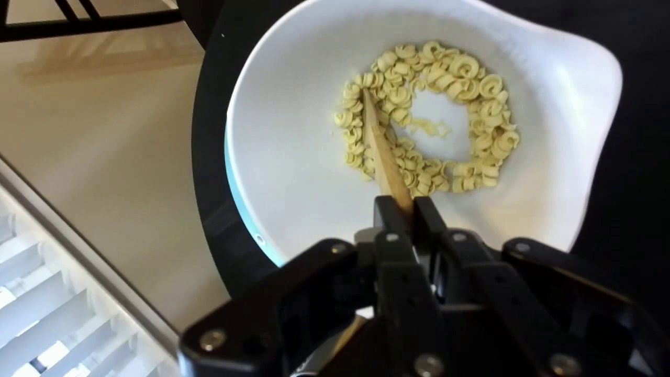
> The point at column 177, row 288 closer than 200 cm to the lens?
yes
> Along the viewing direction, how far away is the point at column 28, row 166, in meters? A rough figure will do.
0.81 m
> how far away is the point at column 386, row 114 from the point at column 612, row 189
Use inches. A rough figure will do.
9 in
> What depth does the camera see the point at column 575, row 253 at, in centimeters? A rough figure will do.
42 cm
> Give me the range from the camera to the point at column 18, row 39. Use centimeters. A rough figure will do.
74 cm
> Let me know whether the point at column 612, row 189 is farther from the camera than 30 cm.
yes
